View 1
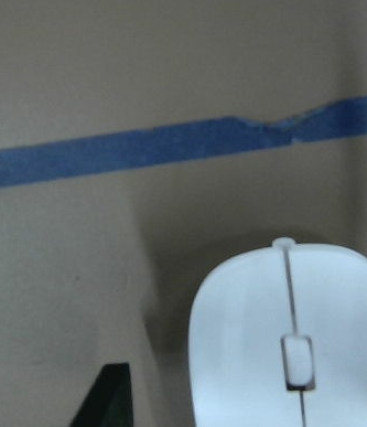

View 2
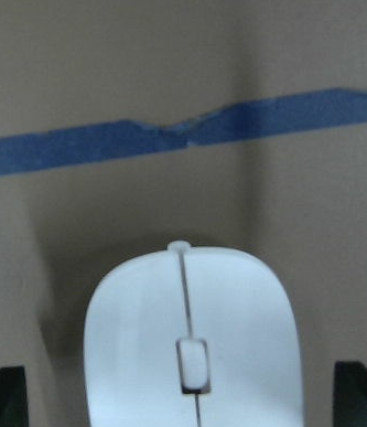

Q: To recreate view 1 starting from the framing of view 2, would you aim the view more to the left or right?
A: left
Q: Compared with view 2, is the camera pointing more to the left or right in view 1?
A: left
